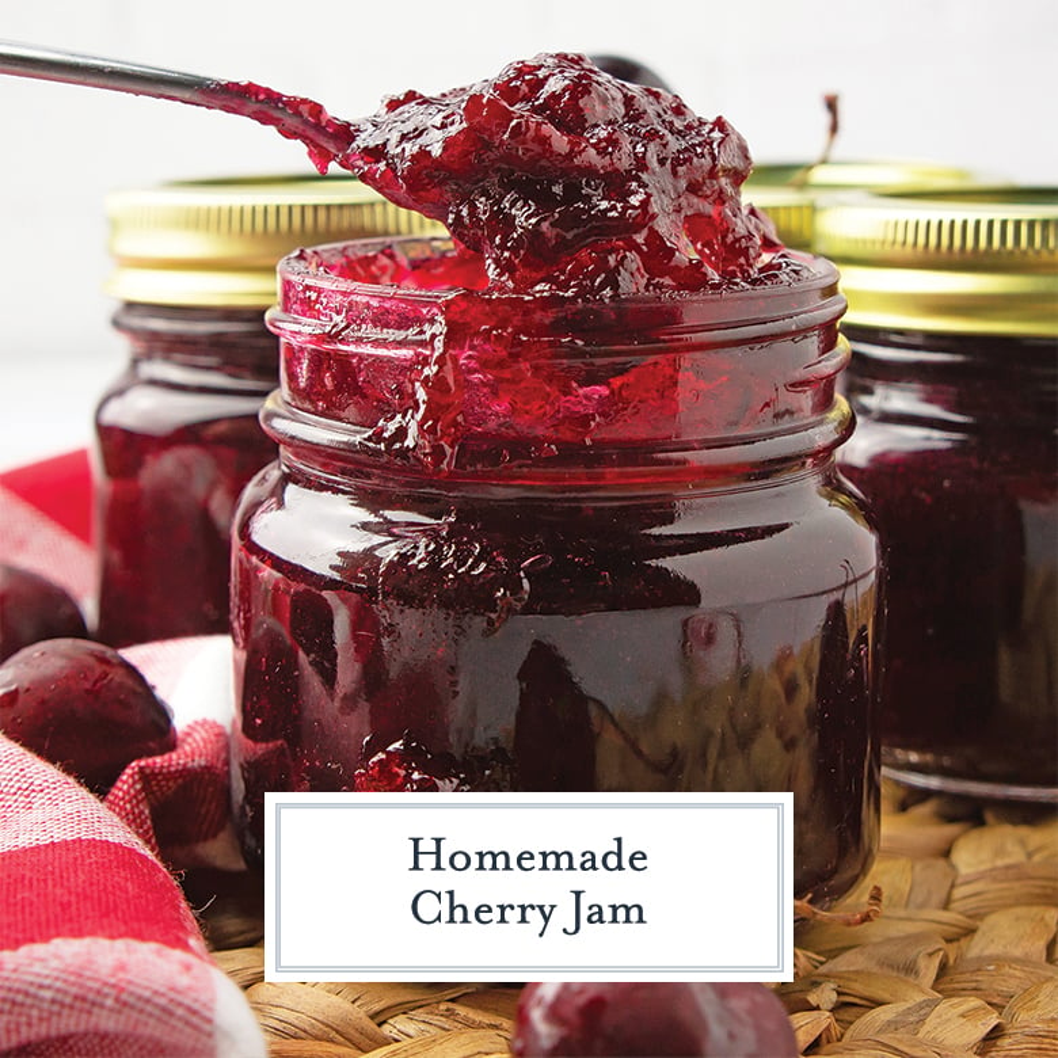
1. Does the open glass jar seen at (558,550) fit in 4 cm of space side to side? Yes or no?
No.
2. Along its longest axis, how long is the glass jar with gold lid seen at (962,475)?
Approx. 8.6 cm.
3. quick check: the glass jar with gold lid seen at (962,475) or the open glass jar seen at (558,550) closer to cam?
The open glass jar.
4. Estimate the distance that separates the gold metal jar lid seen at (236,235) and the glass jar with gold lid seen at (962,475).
Approx. 12.4 cm.
